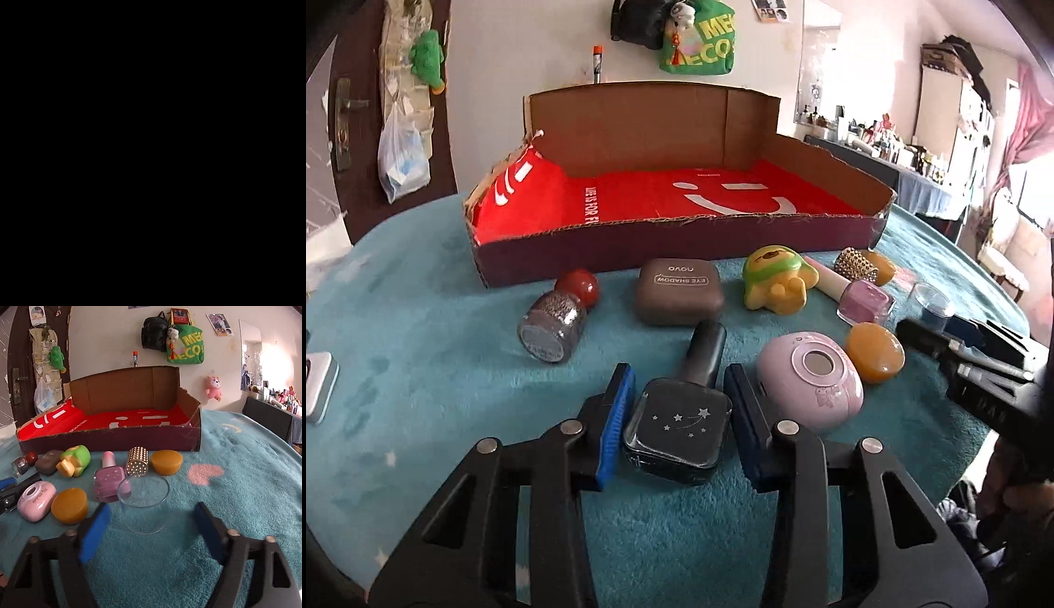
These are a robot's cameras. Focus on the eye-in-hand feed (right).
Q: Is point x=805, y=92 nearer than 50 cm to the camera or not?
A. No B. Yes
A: A
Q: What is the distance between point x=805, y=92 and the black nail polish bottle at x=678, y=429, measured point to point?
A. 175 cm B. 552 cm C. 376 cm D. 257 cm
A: A
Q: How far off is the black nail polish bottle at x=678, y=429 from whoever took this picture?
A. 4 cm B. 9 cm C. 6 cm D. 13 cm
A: B
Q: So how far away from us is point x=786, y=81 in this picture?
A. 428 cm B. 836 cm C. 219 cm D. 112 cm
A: D
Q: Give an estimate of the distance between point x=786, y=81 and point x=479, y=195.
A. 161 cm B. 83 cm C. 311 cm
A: A
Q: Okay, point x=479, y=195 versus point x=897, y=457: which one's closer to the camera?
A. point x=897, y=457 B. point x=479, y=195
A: A
